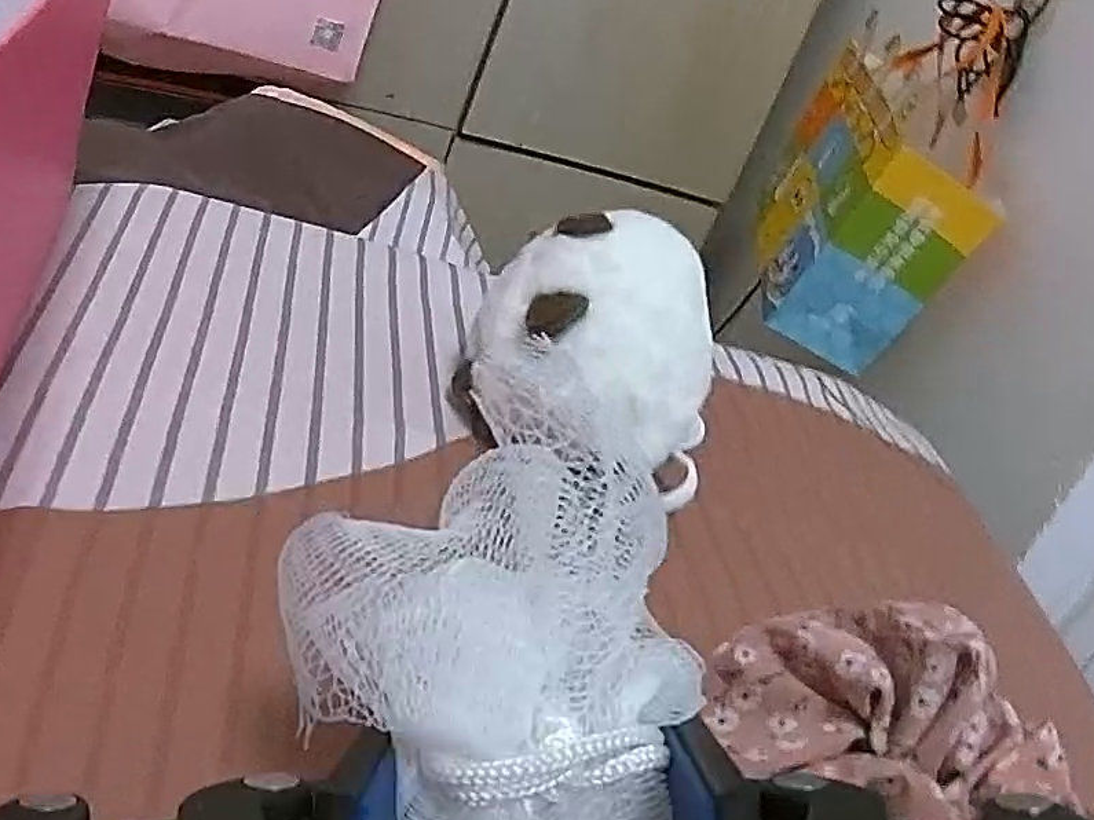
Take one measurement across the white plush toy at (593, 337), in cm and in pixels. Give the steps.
Actual size: about 7.2 cm
Endpoints: (486, 298), (711, 381)
Apparent size = sqrt((711 - 486)^2 + (381 - 298)^2) = 240 px
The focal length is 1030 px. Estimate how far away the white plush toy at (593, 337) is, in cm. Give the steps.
Depth = focal length * actual size / apparent size = 1030 * 7.2 / 240 = 30.9 cm
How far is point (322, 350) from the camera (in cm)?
32.0
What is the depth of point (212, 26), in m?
0.783
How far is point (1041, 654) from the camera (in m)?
0.355
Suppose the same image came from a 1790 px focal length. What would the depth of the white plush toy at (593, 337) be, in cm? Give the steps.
Depth = focal length * actual size / apparent size = 1790 * 7.2 / 240 = 53.7 cm
